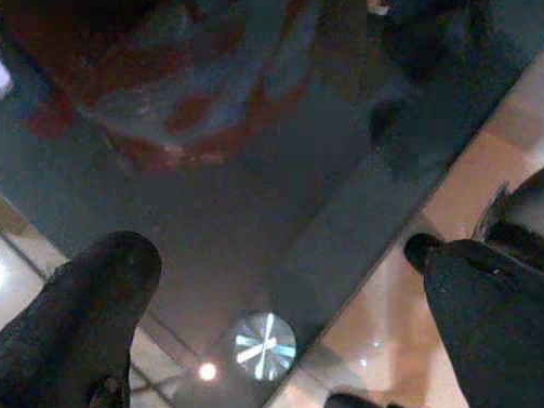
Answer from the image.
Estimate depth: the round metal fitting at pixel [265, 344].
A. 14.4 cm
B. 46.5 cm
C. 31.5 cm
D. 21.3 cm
D
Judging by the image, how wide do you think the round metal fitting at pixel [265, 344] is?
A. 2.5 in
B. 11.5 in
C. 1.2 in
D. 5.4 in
C
